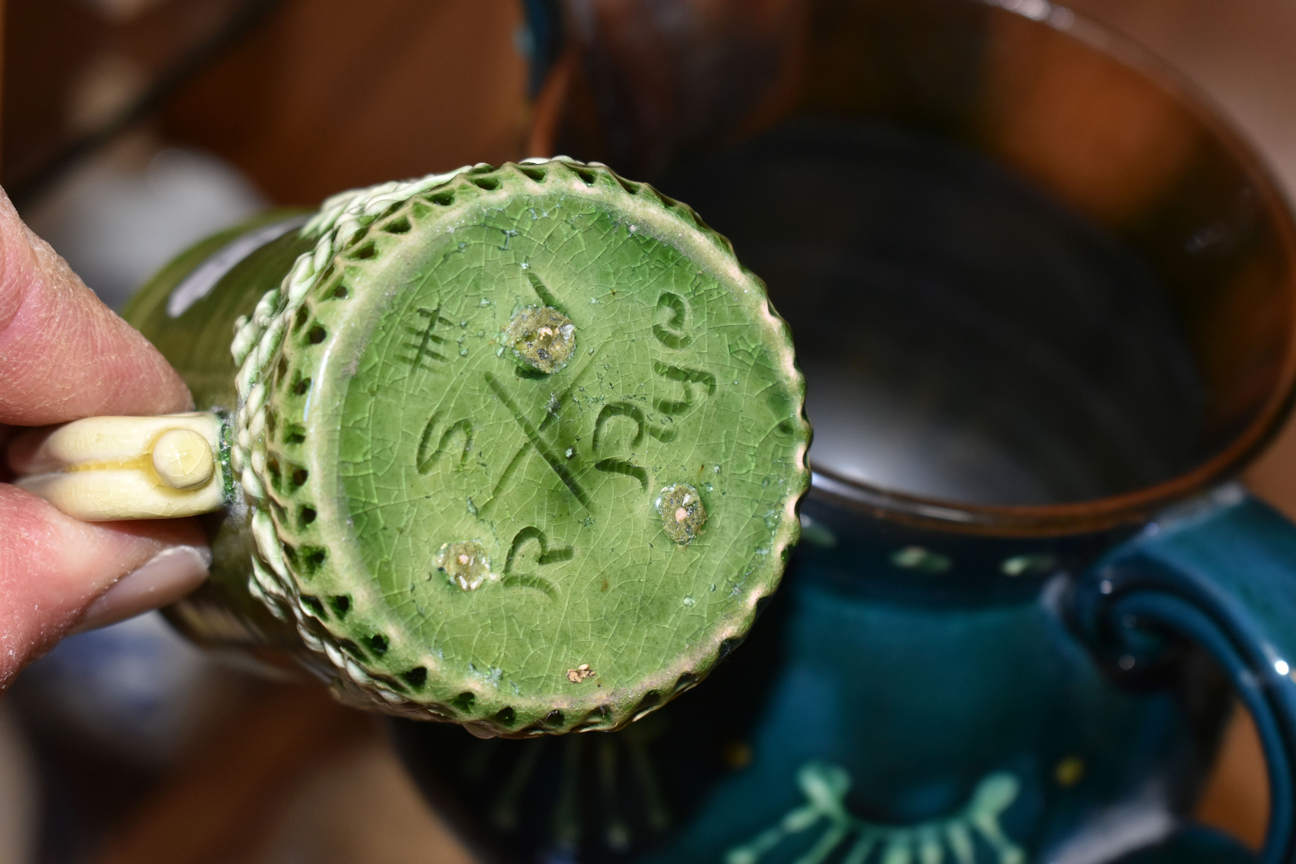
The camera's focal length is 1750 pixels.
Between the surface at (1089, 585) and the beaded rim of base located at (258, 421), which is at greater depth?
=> the surface at (1089, 585)
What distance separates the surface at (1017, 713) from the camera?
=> 0.204 m
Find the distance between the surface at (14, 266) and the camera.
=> 0.154 m
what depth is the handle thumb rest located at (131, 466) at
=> 0.159 m
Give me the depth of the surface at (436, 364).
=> 0.151 m
